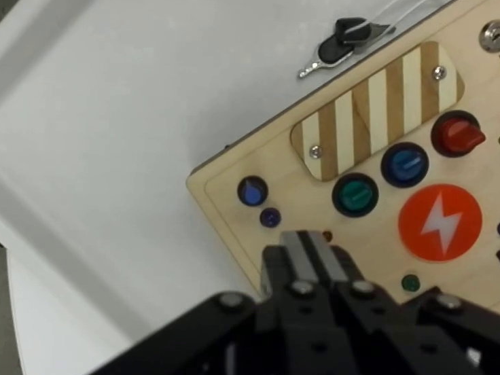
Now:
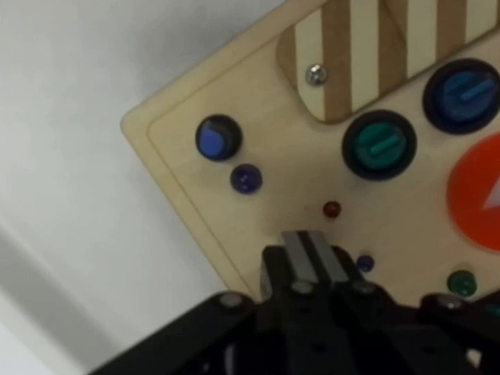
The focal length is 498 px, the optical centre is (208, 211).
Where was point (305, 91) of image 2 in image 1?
[309, 161]
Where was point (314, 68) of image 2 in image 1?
[314, 148]
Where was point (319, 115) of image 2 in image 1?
[318, 176]
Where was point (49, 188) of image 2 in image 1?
[119, 226]
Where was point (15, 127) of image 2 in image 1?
[96, 183]
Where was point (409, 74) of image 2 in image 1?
[372, 151]
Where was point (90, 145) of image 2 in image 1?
[151, 195]
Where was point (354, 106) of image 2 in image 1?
[339, 171]
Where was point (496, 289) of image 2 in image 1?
[432, 286]
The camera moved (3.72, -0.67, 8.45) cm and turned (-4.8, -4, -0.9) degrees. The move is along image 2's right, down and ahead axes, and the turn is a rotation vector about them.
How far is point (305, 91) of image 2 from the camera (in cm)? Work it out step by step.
Match in image 1: (309, 161)
Lens distortion: small
Corrected for the turn = (309, 161) rotated by (4.8, 4, 0.9) degrees = (348, 119)
Disparity in x = 348 - 305 = 43 px
Pixels from centre = 348 - 208 = 140 px
Depth = (focal length * move right - pixels from centre * move ahead) / disparity = (498 * 3.72 - 140 * 8.45) / 43 = (1852.56 - 1183) / 43 = 669.56 / 43 = 15.6 cm
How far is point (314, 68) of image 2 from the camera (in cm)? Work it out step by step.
Match in image 1: (314, 148)
Lens distortion: small
Corrected for the turn = (314, 148) rotated by (4.8, 4, 0.9) degrees = (354, 106)
Disparity in x = 354 - 314 = 40 px
Pixels from centre = 354 - 208 = 146 px
Depth = (focal length * move right - pixels from centre * move ahead) / disparity = (498 * 3.72 - 146 * 8.45) / 40 = (1852.56 - 1233.7) / 40 = 618.86 / 40 = 15.5 cm
